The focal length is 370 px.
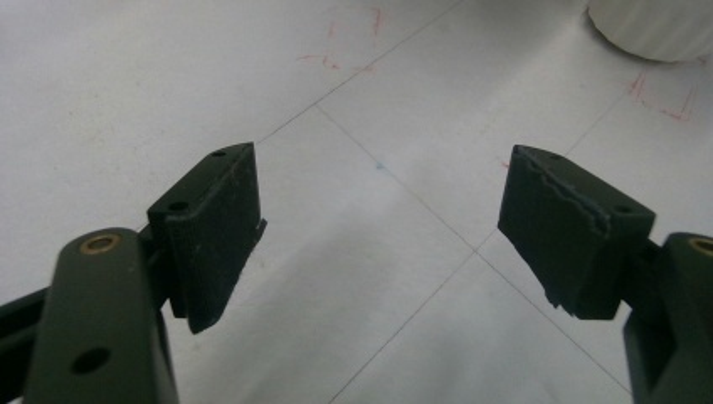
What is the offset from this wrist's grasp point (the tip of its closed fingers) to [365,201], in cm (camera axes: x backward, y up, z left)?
(-3.8, -0.4, 0.1)

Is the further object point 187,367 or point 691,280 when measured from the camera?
point 187,367

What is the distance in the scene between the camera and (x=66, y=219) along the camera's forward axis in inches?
5.52

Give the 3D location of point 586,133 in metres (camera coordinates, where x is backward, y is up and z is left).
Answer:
(-0.162, 0.031, -0.102)

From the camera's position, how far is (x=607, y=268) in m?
0.072

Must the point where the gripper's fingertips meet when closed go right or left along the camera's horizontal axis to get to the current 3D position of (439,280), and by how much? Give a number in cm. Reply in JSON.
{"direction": "right", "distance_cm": 2.6}

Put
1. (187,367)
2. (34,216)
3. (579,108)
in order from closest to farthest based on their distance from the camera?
(187,367) < (34,216) < (579,108)

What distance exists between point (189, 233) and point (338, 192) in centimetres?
8.1

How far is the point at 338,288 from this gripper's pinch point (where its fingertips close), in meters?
0.044

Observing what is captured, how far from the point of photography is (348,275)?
5.26 inches

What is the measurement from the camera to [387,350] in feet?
0.404

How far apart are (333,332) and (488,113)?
0.116 m

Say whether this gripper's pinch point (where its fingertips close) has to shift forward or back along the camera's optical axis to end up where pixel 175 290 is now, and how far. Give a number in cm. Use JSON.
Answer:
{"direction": "back", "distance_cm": 3.1}

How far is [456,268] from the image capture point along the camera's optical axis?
13.6cm

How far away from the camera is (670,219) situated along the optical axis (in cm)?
14.3

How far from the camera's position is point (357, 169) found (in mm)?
152

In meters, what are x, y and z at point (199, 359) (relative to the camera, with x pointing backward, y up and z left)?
(-0.121, -0.052, 0.052)

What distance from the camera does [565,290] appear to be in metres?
0.081

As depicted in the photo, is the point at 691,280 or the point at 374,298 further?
the point at 374,298

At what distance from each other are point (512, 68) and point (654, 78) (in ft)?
0.226

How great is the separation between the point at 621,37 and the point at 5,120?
0.282 metres

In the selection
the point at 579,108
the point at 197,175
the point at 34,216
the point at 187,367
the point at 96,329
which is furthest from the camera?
the point at 579,108

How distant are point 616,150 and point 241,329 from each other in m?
0.170

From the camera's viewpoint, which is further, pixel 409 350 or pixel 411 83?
pixel 411 83

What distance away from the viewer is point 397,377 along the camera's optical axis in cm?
12.0

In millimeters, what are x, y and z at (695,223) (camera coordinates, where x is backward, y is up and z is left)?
(-143, -8, -133)

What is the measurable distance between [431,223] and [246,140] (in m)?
0.085
